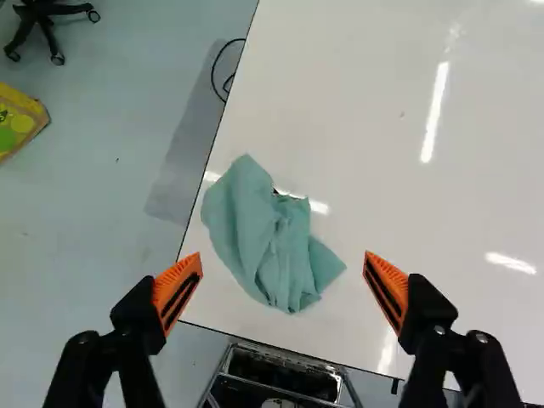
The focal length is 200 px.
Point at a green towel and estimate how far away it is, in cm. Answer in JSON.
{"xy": [257, 225], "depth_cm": 24.3}
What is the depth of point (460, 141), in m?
0.334
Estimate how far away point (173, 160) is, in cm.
115.3
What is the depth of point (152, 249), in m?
1.089
